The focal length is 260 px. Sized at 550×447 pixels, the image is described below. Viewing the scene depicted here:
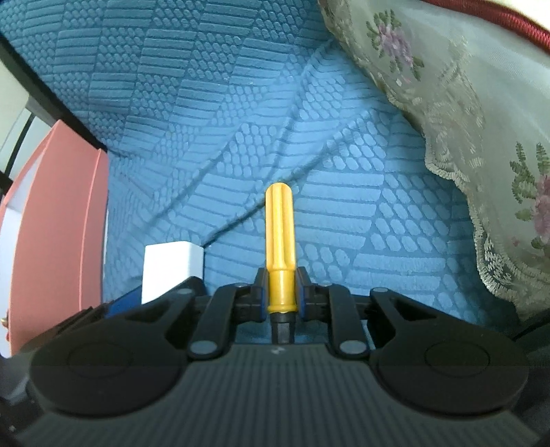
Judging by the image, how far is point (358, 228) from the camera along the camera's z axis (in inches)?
7.19

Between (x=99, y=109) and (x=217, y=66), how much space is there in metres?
0.16

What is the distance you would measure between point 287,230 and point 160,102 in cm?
23.3

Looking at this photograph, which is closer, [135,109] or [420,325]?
[420,325]

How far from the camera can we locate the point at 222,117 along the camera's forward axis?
0.28 meters

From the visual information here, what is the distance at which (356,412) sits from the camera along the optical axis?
3.6 centimetres

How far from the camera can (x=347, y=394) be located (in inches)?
1.61

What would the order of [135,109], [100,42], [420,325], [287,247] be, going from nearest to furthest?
1. [420,325]
2. [287,247]
3. [100,42]
4. [135,109]

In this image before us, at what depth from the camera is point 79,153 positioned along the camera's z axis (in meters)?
0.26

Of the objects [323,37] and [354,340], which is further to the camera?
[323,37]

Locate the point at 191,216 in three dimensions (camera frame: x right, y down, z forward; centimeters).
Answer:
(-8.6, 0.3, 24.3)

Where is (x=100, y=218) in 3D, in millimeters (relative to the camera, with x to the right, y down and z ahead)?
(-232, 6, 274)

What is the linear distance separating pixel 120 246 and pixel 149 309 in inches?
9.74

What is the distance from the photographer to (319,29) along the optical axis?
0.23 m

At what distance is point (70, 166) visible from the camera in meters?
0.24

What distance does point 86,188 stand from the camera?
0.864ft

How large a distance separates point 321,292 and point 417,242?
10.2 cm

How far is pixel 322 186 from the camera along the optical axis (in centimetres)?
20.7

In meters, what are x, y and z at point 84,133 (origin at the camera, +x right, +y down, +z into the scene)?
(-0.270, -0.110, 0.266)

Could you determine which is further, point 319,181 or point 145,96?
point 145,96

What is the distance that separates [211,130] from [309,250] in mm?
185

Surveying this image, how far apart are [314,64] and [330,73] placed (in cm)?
2.5

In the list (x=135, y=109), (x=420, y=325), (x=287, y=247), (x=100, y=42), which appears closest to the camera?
(x=420, y=325)
